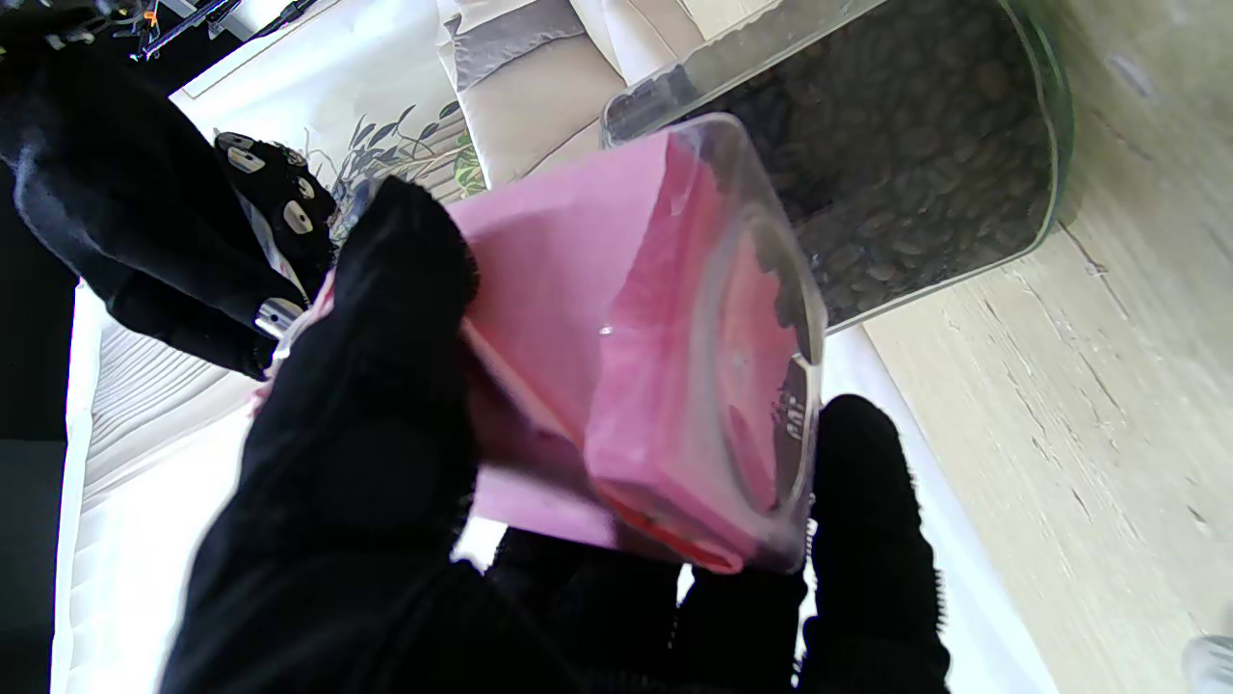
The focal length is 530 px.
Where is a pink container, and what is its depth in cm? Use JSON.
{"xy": [643, 326], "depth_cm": 7.6}
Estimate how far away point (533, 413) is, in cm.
8.2
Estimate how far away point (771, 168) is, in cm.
15.6
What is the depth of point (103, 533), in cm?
75.3
